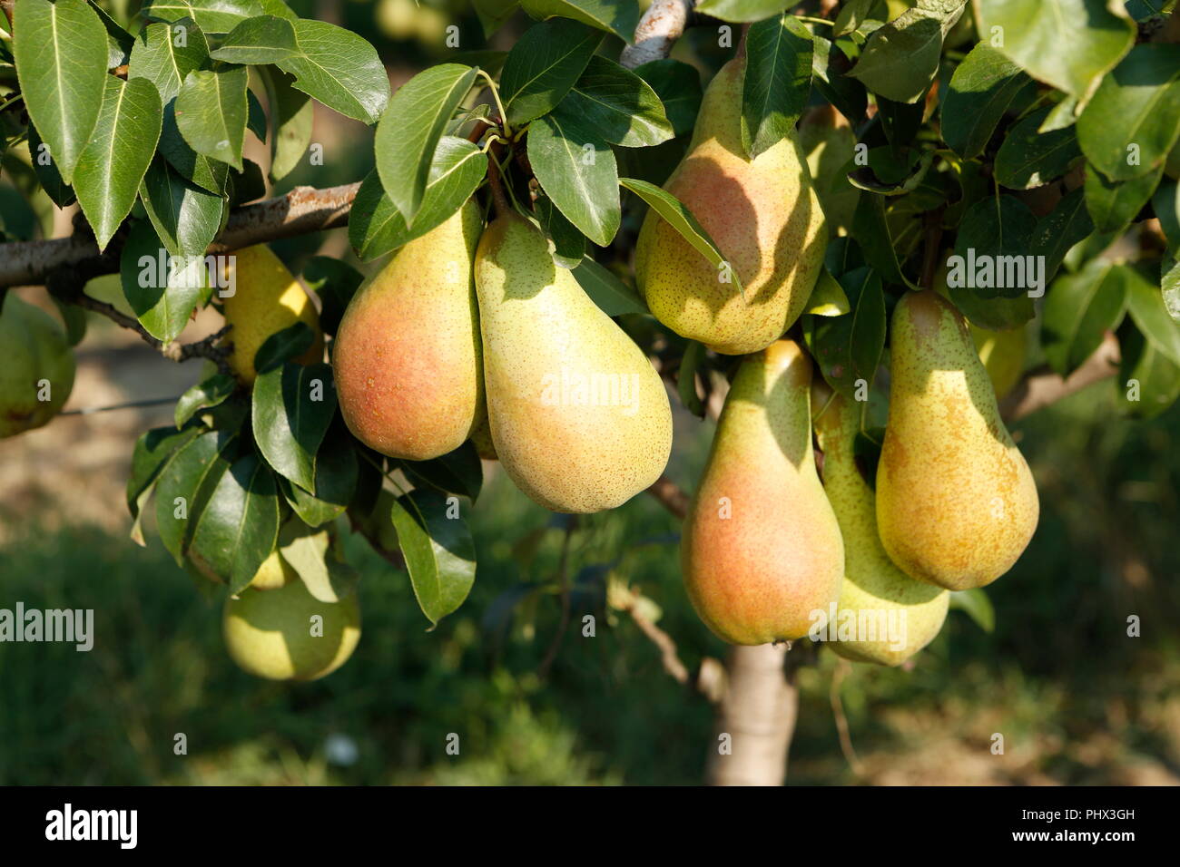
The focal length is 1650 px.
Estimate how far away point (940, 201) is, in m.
0.718
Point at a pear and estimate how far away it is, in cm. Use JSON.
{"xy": [762, 510], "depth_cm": 72.7}
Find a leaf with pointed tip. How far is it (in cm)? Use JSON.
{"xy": [117, 155], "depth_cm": 62.4}
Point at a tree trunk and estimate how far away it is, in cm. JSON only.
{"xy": [754, 720], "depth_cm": 101.3}
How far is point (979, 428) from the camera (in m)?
0.721
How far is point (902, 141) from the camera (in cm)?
70.4
